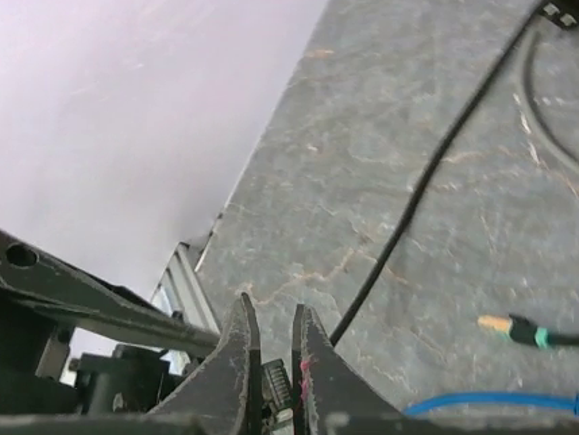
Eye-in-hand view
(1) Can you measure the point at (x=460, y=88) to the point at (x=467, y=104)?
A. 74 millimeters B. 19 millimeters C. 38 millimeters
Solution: B
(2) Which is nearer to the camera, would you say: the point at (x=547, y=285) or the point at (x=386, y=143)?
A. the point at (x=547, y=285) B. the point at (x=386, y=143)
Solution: A
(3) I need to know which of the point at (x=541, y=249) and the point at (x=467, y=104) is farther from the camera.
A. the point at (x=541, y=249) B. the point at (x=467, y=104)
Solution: B
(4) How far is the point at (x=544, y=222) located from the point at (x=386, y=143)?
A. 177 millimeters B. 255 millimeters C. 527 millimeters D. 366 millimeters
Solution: A
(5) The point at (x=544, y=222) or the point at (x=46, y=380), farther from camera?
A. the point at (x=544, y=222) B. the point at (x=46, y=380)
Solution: A
